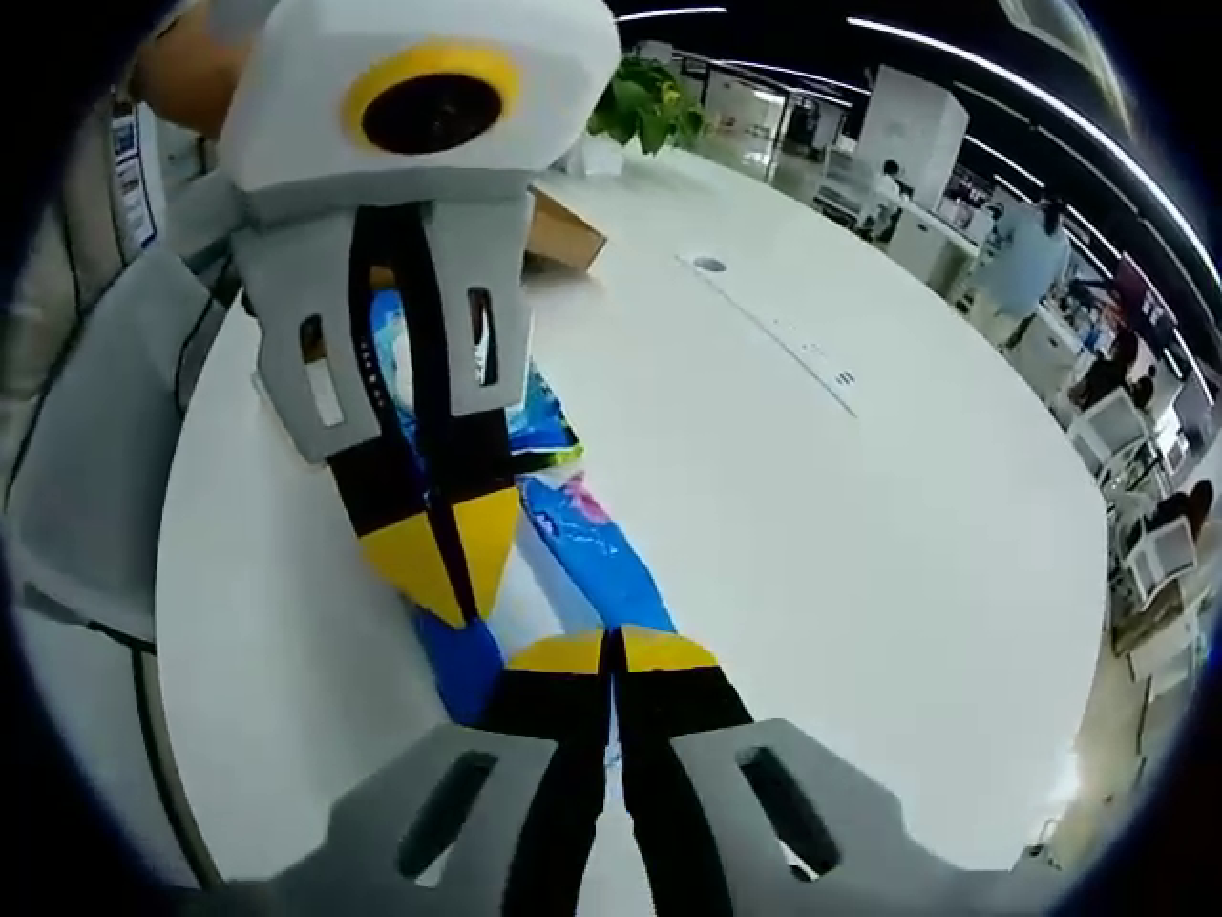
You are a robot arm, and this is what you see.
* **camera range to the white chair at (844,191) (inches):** 85.3
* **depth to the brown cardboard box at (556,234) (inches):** 12.1
